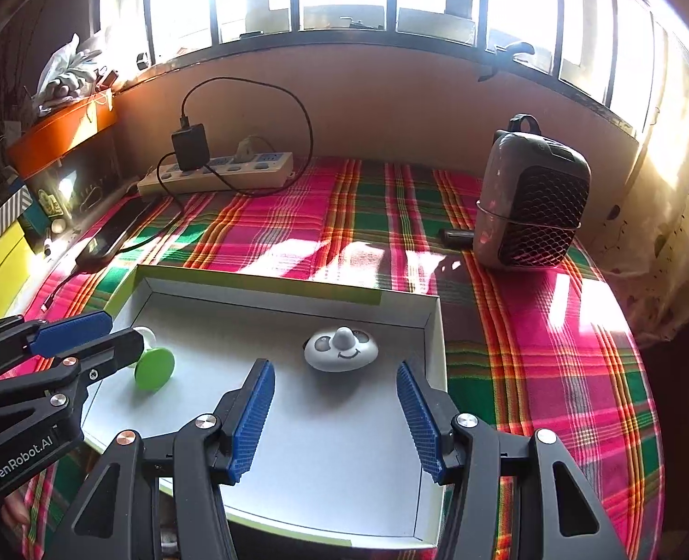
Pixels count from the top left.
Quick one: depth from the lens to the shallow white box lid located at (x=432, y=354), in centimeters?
Looks like 16.5 cm.
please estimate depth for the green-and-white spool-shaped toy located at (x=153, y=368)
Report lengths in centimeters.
I'd say 14.5 cm.
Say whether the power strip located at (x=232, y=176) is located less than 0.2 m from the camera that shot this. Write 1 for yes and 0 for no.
0
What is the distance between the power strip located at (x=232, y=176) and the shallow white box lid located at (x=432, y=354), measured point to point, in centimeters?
The distance is about 33.0 cm.
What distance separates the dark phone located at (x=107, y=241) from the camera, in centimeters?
I'd say 26.0 cm.
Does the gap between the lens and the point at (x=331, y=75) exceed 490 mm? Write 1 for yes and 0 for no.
0
